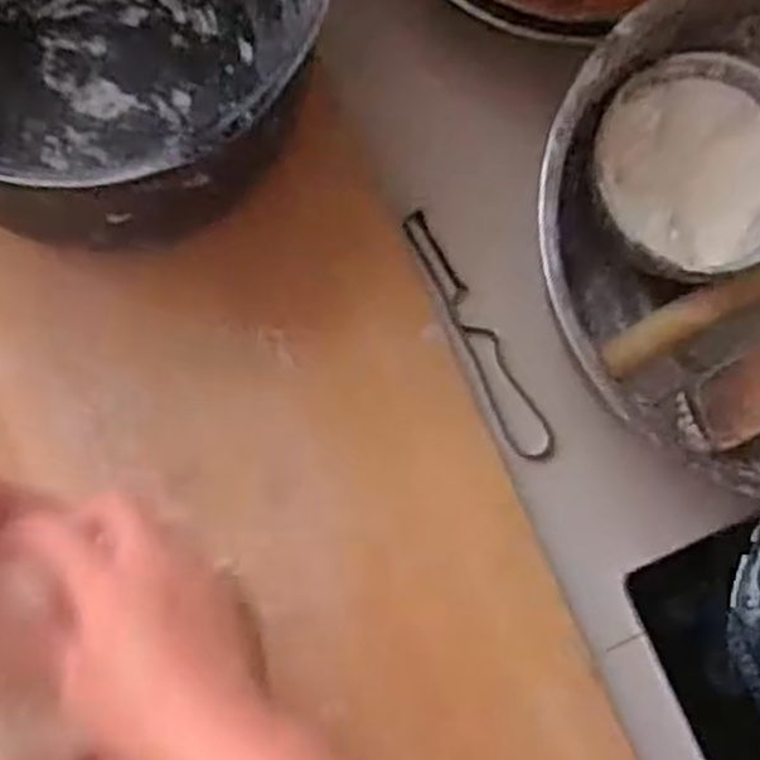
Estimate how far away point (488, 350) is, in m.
0.573
